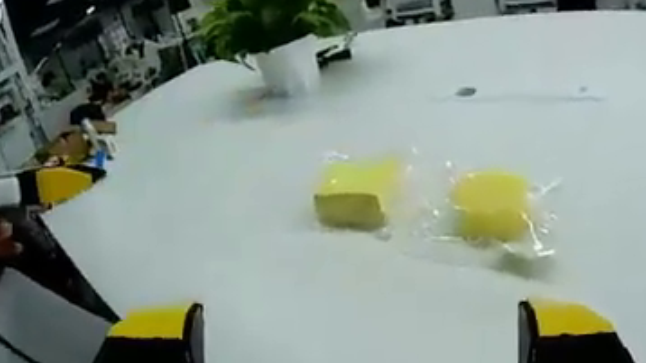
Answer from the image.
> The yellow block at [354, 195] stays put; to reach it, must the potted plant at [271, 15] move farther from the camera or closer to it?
Closer.
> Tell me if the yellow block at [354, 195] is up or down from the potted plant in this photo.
Down.
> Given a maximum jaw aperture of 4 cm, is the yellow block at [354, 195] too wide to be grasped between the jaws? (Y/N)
Y.
